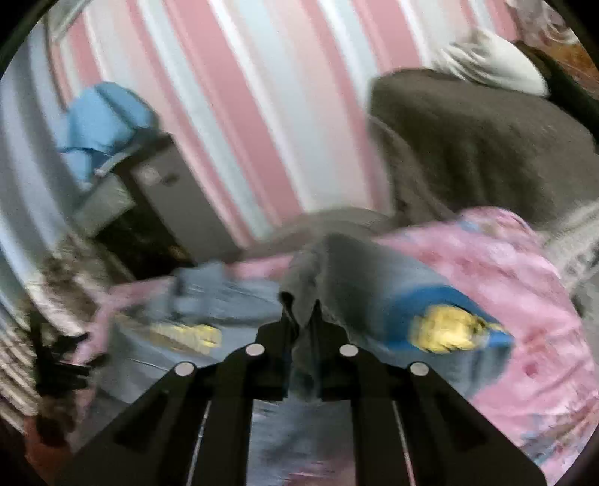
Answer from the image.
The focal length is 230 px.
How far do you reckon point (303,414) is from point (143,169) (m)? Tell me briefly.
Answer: Between point (303,414) and point (143,169), the distance is 0.691 m.
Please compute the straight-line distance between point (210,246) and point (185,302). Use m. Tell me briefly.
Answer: Point (185,302) lies at a distance from point (210,246) of about 0.487 m.
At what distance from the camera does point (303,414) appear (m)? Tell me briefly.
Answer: The distance between the lens and point (303,414) is 0.157 m.
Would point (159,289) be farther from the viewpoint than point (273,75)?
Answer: nope
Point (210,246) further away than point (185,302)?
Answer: yep
